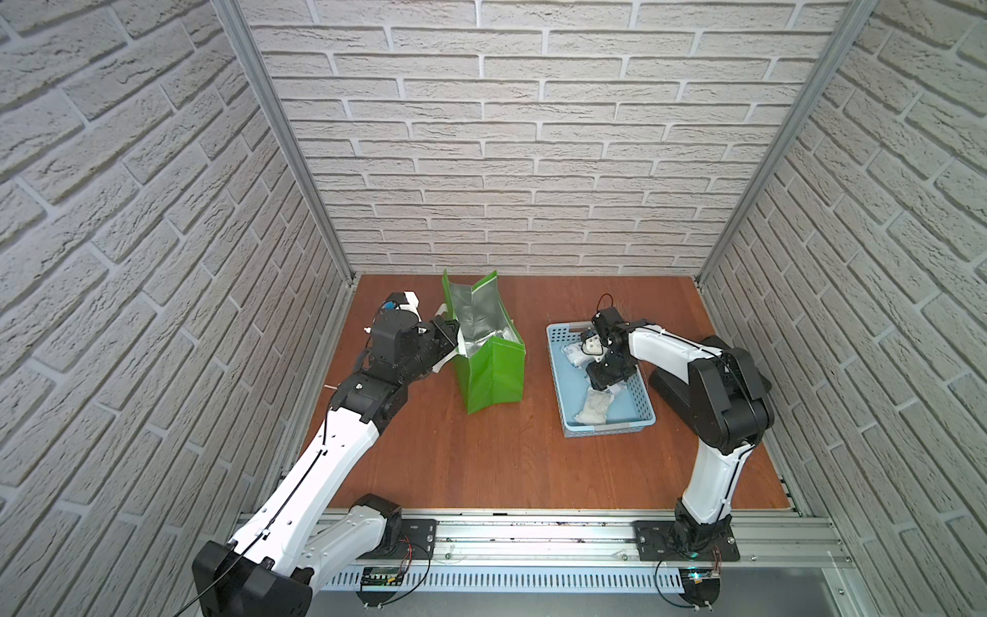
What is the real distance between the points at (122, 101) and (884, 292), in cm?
123.8
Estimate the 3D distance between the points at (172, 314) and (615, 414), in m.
0.909
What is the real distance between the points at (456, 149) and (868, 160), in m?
0.846
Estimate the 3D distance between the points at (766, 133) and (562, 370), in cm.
76.7
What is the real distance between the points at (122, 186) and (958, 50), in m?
1.226
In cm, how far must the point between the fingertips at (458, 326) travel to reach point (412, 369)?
17.6
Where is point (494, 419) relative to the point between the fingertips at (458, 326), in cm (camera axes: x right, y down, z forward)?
6.6, 24.0, 18.6
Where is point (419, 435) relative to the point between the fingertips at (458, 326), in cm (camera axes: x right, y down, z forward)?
-11.4, 26.9, 15.2
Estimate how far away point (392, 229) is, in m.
1.129
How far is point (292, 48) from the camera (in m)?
0.769
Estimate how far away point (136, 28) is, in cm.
53.9
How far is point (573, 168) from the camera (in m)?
0.979
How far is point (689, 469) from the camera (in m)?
0.852
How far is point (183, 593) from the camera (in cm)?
64.7
